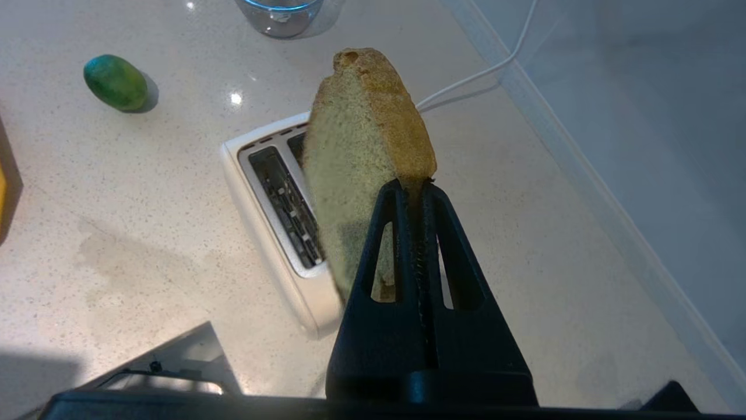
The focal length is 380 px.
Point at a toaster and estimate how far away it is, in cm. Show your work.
Position in the image: (274, 216)
Edge pixels: (263, 126), (295, 316)
Size in pixels = sqrt((295 - 263)^2 + (316 - 126)^2) = 193 px
True size ≈ 19.4 cm
Distance = focal length * true size / size in pixels = 380 * 19.4 / 193 = 38.2 cm
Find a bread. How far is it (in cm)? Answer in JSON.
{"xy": [364, 146], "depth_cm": 11.9}
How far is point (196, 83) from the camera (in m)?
0.57
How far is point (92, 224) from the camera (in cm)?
47.4
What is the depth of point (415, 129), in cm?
10.8
